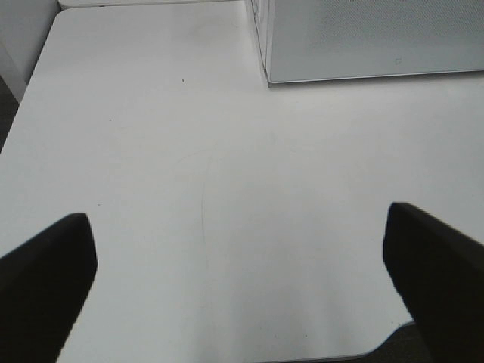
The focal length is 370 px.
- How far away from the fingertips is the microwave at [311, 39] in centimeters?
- roughly 41.0 cm
